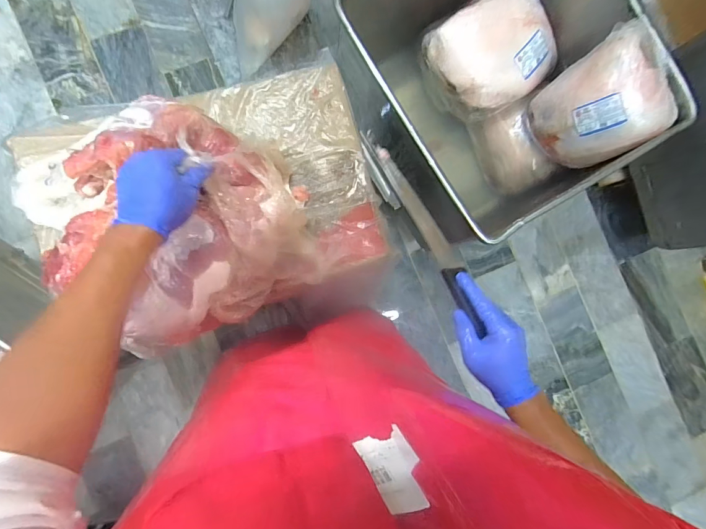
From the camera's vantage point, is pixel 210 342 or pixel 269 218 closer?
pixel 269 218

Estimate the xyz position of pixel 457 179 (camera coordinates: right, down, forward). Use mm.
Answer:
(345, -281, 1231)

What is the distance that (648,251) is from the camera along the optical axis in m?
1.447

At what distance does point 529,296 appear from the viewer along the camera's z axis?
1.457m

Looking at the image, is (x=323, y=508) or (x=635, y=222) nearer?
(x=323, y=508)

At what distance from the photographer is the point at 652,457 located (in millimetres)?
1454

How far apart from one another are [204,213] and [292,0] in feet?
3.749

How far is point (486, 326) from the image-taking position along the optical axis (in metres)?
0.490

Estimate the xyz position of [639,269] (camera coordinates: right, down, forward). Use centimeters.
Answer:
(112.7, 2.0, 147.0)

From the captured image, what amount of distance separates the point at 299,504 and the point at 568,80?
1092mm

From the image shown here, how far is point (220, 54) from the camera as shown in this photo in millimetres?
1348

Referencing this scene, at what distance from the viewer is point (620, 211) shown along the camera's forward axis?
138.2 cm

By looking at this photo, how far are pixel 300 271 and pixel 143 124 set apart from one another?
0.314 meters

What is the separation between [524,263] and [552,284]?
134 mm

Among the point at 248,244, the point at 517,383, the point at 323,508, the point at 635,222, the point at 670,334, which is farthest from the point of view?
the point at 670,334

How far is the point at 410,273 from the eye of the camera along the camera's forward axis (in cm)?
141.2

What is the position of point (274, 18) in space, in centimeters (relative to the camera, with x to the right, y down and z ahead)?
(-26.0, -81.5, 121.9)

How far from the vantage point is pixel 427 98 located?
1.180 m

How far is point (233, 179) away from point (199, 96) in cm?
25.1

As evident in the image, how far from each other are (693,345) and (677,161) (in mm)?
779

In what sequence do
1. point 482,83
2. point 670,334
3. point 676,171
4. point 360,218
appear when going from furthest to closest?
point 670,334, point 676,171, point 482,83, point 360,218

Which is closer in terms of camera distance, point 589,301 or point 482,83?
point 482,83

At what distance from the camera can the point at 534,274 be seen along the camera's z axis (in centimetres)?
148.4
